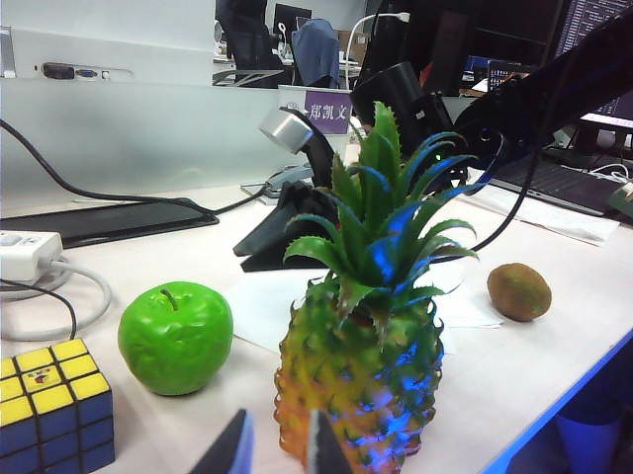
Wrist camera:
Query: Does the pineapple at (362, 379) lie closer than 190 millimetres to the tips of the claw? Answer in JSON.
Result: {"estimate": true}
